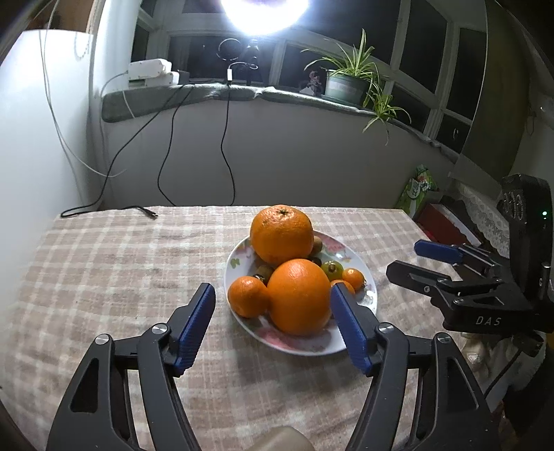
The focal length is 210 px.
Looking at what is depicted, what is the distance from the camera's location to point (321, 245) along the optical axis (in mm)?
277

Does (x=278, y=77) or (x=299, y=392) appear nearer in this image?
(x=299, y=392)

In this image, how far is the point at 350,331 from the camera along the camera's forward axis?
8.5 centimetres

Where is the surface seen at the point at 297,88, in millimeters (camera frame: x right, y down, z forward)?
(143, -844, 1066)

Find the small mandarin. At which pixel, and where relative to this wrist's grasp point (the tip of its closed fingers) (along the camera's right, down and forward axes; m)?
(247, 296), offset (-0.021, 0.020, 0.039)

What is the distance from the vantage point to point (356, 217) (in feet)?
1.363

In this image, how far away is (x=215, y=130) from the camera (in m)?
0.503

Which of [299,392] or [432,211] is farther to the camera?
[432,211]

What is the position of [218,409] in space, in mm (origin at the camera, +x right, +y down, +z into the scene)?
(-48, 155, 132)

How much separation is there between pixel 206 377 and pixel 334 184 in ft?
2.316

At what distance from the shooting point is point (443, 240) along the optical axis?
68.7 centimetres

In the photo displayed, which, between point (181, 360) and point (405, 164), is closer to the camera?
point (181, 360)

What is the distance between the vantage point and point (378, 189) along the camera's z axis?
0.803 meters

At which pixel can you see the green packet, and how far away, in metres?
[417, 190], 0.762 metres

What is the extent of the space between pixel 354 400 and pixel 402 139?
0.845 metres

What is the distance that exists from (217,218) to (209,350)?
0.694 ft

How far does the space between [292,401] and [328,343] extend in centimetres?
6.7

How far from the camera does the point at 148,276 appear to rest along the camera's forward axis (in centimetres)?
22.7

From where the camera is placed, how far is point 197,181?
1.920 ft
